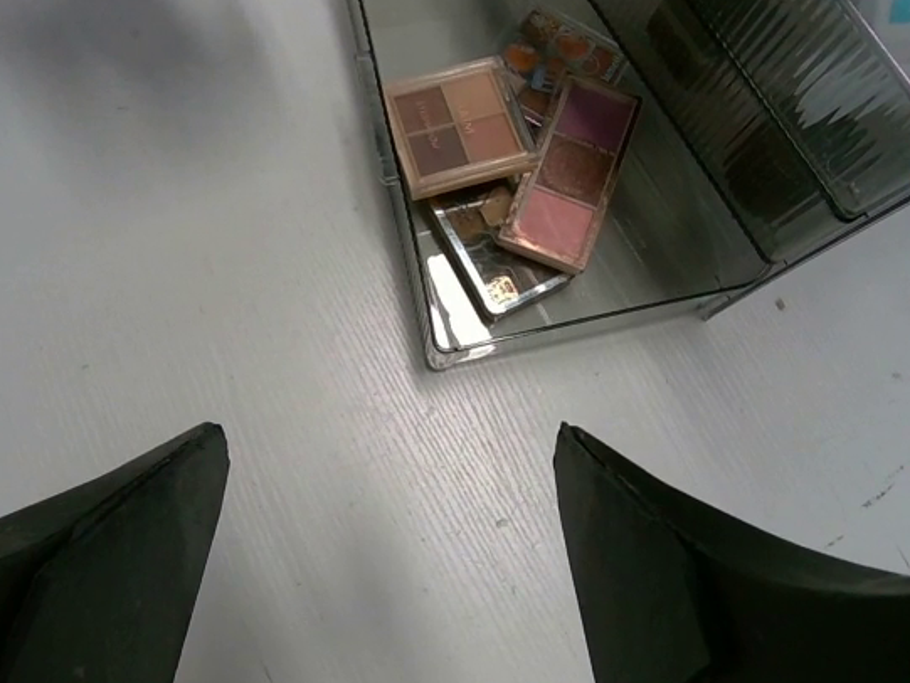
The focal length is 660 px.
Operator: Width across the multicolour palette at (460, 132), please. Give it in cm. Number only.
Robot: 6.7
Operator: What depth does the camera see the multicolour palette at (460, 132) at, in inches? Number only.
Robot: 13.2
